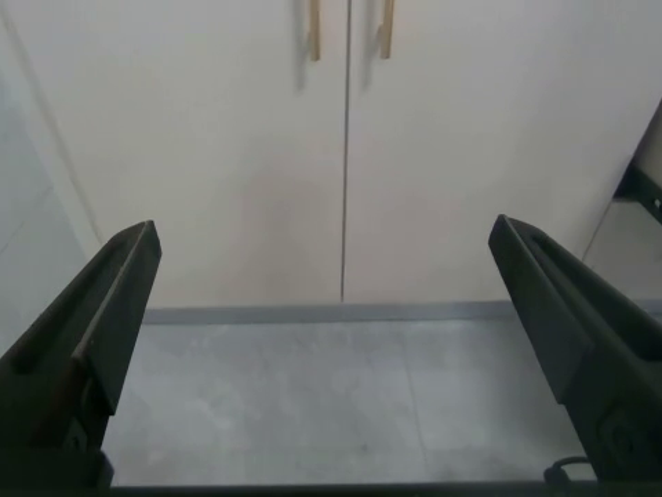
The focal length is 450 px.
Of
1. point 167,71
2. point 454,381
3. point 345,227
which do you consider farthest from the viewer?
point 454,381

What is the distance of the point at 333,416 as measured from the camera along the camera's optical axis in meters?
0.819

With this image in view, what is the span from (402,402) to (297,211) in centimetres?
41.1

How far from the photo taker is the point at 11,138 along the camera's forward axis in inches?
22.02

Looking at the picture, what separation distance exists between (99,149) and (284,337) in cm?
53.0

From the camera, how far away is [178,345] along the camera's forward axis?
0.945 meters

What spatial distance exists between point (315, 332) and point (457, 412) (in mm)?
323

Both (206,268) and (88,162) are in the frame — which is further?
(206,268)

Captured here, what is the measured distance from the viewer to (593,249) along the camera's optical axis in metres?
0.789

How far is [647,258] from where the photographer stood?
81.2 cm

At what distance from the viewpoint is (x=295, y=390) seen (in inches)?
33.96

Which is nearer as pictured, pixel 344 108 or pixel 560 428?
pixel 344 108

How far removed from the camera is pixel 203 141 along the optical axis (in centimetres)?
62.1

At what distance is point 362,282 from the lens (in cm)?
82.7

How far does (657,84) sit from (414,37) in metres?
0.325

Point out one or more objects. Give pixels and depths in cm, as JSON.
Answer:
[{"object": "cabinet doors", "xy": [345, 138], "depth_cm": 63.1}]

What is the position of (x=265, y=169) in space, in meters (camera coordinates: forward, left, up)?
(0.656, 0.097, 0.117)

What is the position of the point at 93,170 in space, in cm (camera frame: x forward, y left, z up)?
(64.3, 35.6, 11.7)
